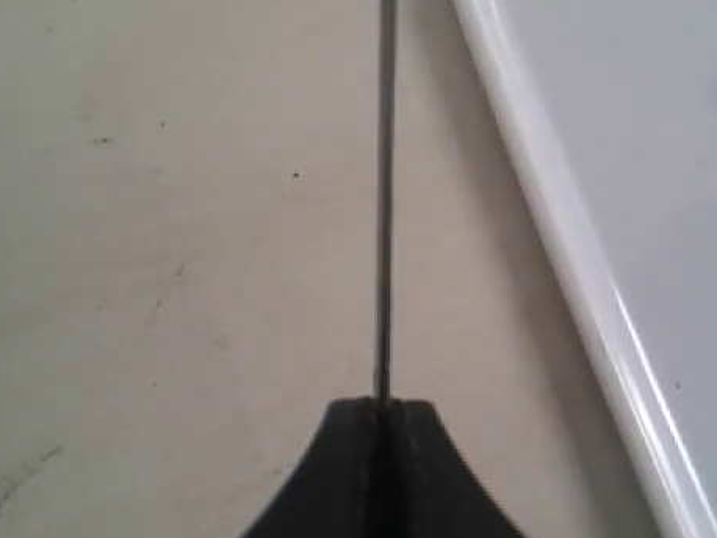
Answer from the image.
Input: Point to the rod, then give the depth in mm.
Output: (382, 194), 267 millimeters
Input: If you stretched a string from the surface at (601, 74) straight to the surface at (307, 304), how long would it be?
Output: Roughly 131 millimeters in a straight line.
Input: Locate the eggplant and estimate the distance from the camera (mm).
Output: This photo doesn't show any eggplant.
